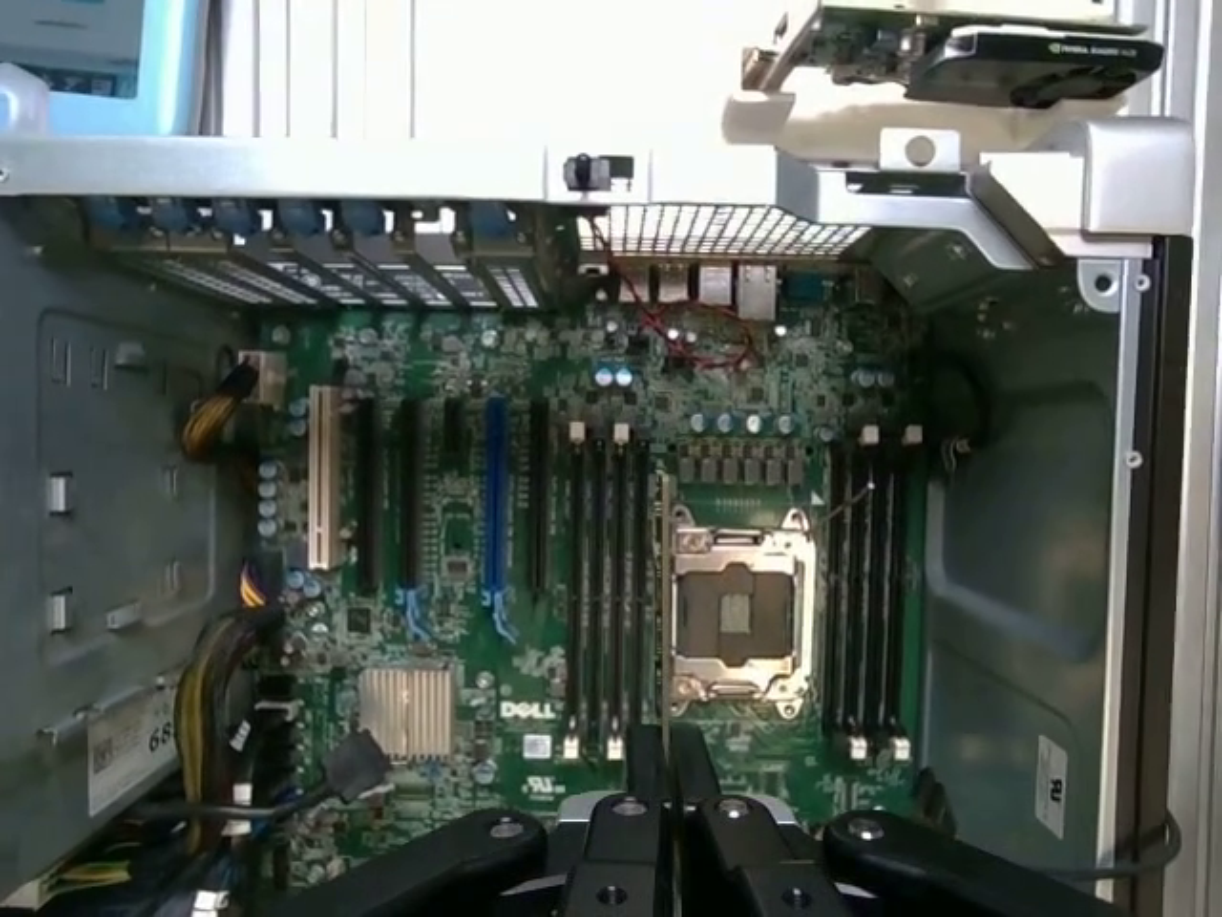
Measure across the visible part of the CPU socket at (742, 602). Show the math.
Physical span ≈ 8.3 cm
Edges: (741, 699), (744, 529)
Apparent span = √((744 - 741)² + (699 - 529)²) = 170 px
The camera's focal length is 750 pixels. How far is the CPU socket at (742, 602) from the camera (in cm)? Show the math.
Distance = focal length · physical span / apparent span = 750 · 8.3 / 170 = 36.6 cm
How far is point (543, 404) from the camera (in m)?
0.361
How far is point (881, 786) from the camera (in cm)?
37.0
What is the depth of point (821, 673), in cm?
36.8
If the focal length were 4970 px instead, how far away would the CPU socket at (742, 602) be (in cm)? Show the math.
Distance = focal length · physical span / apparent span = 4970 · 8.3 / 170 = 242.7 cm
